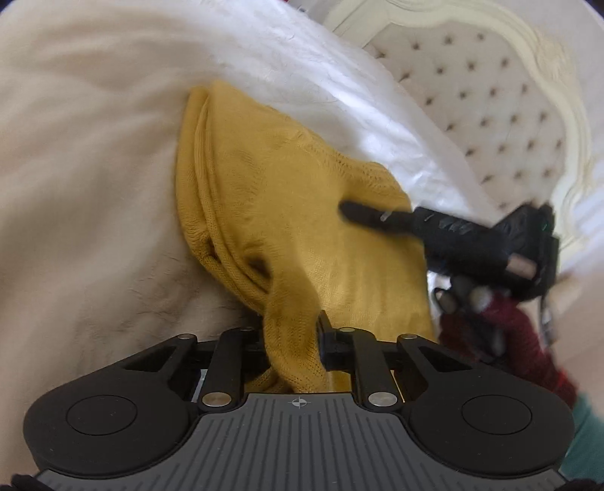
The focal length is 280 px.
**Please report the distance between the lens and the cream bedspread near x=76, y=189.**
about 0.090 m

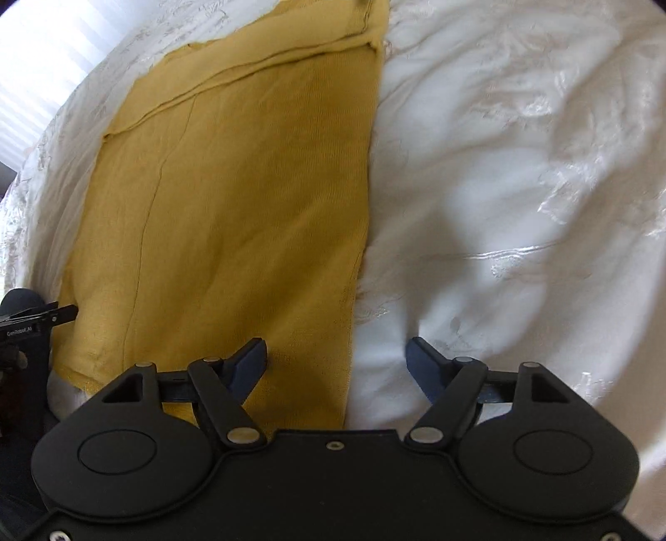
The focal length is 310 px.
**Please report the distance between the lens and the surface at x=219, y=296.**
about 0.181 m

